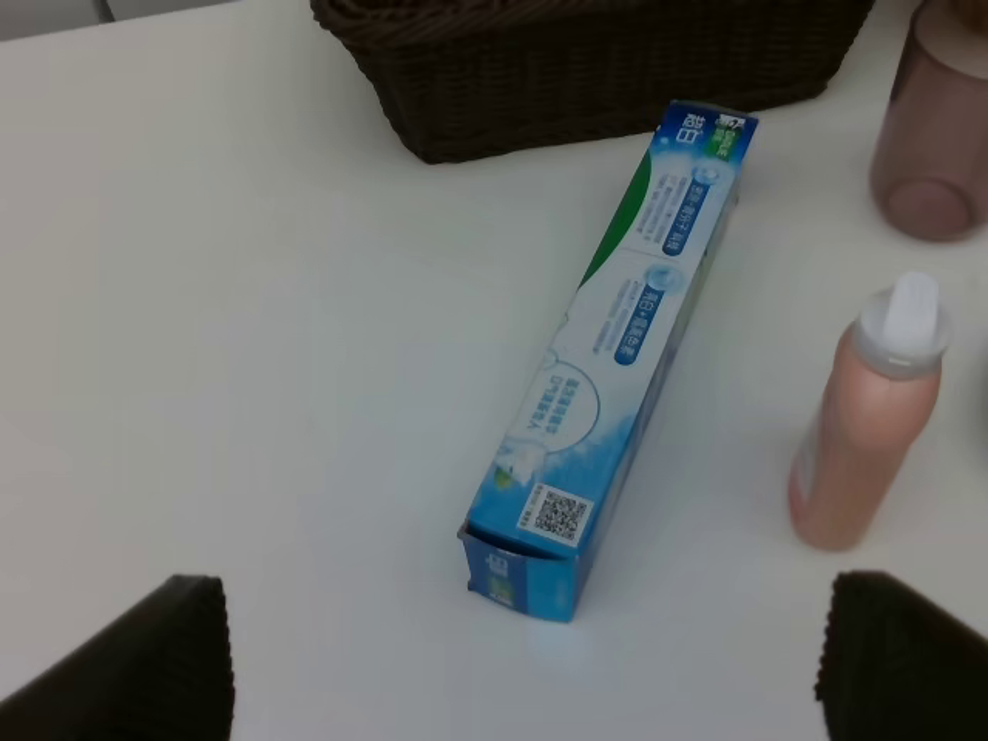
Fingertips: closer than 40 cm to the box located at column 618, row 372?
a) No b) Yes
b)

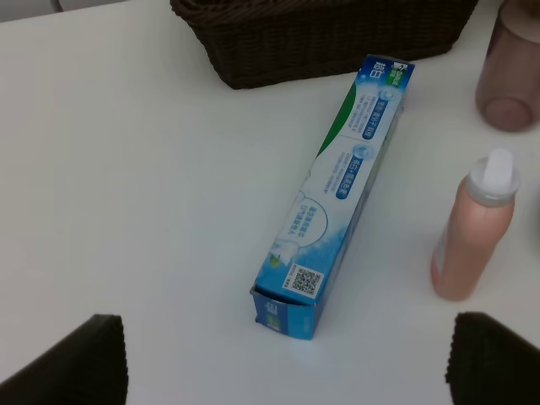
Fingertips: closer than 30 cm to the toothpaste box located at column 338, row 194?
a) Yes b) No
a)

